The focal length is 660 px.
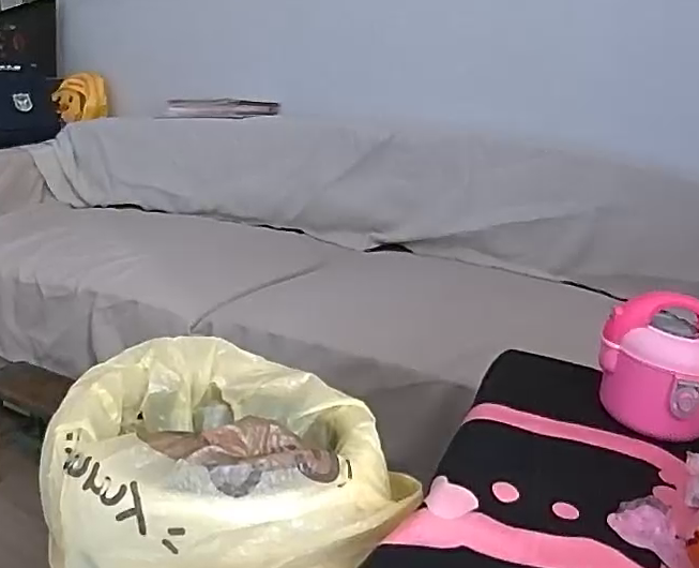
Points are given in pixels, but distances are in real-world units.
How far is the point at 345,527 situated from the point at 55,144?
191.3 centimetres

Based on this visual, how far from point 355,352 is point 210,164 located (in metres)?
1.000

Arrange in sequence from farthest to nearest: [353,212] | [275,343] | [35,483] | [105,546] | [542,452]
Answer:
[353,212] > [35,483] > [275,343] > [542,452] > [105,546]

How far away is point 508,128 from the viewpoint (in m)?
1.595

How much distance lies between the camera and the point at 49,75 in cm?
219.5

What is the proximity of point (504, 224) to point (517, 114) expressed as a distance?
366 mm

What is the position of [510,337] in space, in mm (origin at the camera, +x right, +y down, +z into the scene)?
(247, 73, 992)

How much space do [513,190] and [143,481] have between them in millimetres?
1171

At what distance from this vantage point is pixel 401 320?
1.031 m

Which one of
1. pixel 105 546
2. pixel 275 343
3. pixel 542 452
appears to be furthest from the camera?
pixel 275 343

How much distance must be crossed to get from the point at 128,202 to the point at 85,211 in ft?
0.586

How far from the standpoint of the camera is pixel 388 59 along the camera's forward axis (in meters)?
1.711

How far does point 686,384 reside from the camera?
488 millimetres

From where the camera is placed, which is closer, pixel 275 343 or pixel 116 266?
pixel 275 343

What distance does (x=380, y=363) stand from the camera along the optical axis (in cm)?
88.2

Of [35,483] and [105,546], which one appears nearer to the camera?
[105,546]

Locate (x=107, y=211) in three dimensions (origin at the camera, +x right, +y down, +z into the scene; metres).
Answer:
(-0.636, -0.213, 1.687)

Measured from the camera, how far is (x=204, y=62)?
6.481ft

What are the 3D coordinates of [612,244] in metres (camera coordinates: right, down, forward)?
(0.541, -0.103, 1.285)

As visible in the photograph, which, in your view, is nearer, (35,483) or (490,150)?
(35,483)

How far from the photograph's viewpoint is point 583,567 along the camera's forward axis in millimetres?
350

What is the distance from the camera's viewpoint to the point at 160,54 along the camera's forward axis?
80.72 inches

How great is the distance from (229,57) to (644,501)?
181.9 cm
